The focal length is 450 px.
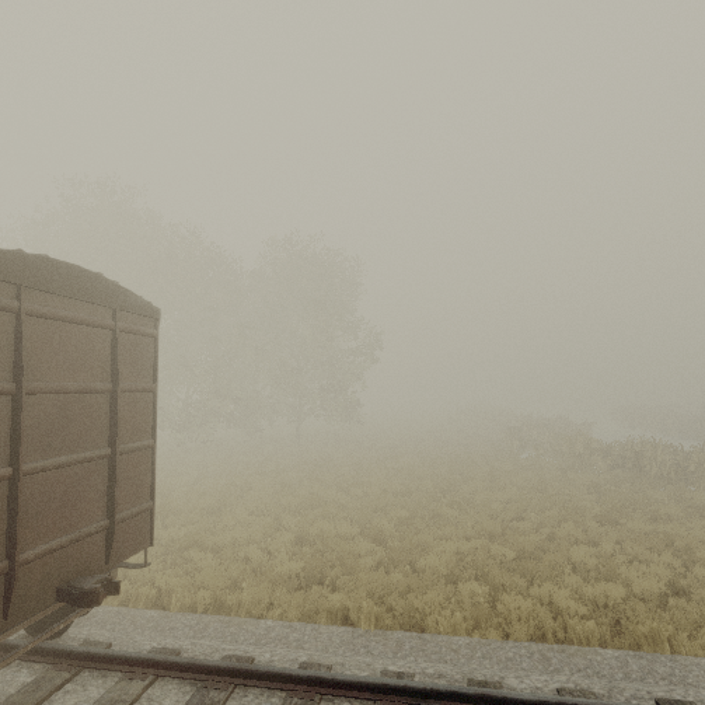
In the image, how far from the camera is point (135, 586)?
825 cm

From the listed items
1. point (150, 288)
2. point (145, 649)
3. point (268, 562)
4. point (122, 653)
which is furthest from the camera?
point (150, 288)

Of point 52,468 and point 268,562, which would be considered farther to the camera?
point 268,562

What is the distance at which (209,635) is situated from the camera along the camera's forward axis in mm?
6679

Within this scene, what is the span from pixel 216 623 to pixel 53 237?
2712cm

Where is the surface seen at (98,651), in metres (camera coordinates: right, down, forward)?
(-3.22, 3.80, 5.66)

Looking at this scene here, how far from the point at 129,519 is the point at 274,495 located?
10171mm

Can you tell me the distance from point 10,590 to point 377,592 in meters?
6.00

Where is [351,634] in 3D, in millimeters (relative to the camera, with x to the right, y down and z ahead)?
(-18, 4259, 6682)

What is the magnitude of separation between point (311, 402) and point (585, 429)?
20.2 meters

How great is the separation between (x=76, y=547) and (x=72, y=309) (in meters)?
2.89

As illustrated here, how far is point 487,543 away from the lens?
11.1 meters

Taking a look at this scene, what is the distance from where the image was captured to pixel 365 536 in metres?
11.6

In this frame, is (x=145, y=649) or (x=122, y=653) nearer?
(x=122, y=653)

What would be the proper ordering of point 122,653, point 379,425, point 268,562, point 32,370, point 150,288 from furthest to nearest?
point 379,425 > point 150,288 > point 268,562 > point 122,653 > point 32,370

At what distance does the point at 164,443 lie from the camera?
1129 inches

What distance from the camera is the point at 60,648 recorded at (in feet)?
18.8

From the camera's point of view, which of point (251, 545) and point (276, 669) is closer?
point (276, 669)

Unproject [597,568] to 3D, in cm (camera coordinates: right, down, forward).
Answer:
(499, 441, 899)

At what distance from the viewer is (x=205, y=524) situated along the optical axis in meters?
12.2

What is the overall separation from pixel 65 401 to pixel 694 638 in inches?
383

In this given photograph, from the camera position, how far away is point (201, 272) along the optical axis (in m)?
27.6

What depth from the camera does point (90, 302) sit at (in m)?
5.70
